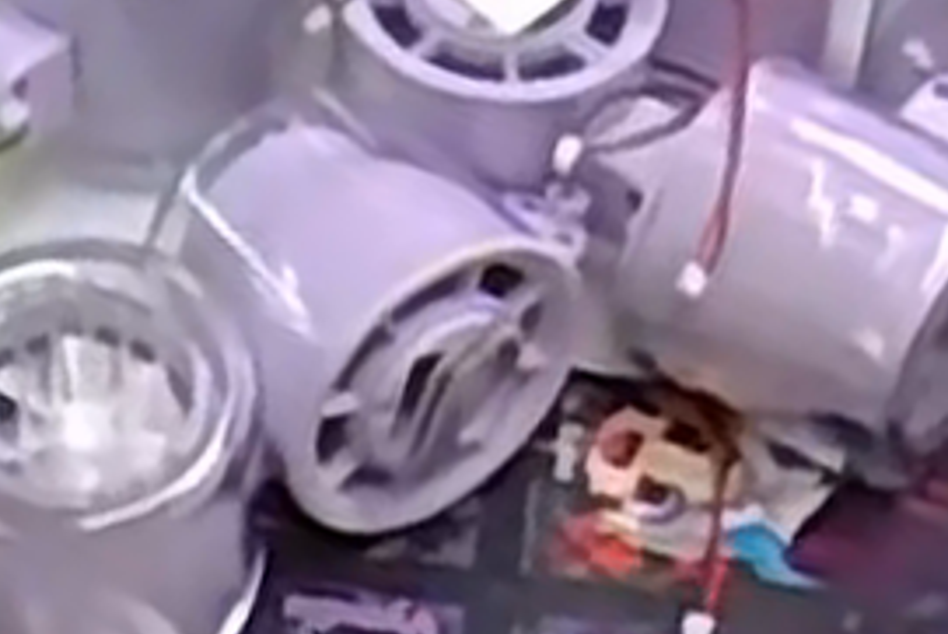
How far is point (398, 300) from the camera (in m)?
0.447
